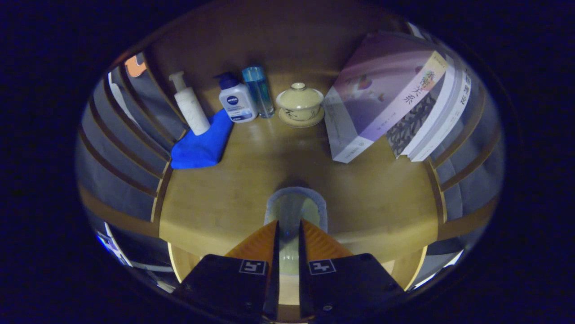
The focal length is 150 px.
Q: Distance from the point at column 370, row 225 to the folded blue cloth at column 201, row 144?
A: 0.338 m
Q: How far away does the folded blue cloth at column 201, row 144 sit from the point where this was shot?
A: 0.250 m
Q: in the picture how much farther away the point at column 258, row 224 is than the point at column 377, row 87
A: 0.062 m
Q: Depth-wise, which is further back, the point at column 230, row 197 or the point at column 370, row 225?
A: the point at column 230, row 197
Q: how far away is the point at column 350, row 249 from the camera in this shot
A: 0.148 m
